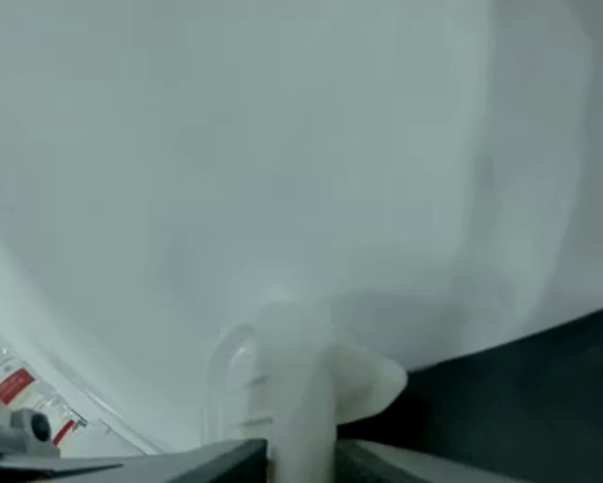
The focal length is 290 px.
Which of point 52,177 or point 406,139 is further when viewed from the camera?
point 52,177

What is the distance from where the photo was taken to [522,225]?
0.09m

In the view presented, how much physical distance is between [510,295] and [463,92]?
0.08 m

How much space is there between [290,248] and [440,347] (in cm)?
9.1

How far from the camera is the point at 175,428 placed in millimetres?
357

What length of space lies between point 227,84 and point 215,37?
2.0 centimetres

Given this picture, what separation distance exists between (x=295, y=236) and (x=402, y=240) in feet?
0.16

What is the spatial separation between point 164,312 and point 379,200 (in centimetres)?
19.5

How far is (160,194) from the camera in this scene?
15.4 centimetres

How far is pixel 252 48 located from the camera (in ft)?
0.33

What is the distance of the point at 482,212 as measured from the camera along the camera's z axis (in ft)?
0.32

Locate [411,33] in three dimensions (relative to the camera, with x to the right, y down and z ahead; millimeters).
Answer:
(34, -66, 80)

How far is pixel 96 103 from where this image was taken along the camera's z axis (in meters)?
0.14

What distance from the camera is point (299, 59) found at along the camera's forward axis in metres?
0.10

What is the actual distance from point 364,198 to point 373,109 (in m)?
0.03

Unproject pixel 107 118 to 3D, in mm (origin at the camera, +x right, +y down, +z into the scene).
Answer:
(-107, -72, 142)

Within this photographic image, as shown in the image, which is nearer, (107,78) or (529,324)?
(529,324)

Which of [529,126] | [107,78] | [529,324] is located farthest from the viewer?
[107,78]

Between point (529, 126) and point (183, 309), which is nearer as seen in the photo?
point (529, 126)

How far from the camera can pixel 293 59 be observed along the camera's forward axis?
0.321 feet

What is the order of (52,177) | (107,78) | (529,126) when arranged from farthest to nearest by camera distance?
(52,177) > (107,78) > (529,126)

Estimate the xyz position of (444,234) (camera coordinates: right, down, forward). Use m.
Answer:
(0.056, -0.004, 0.107)

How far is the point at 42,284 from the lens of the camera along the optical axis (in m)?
0.32
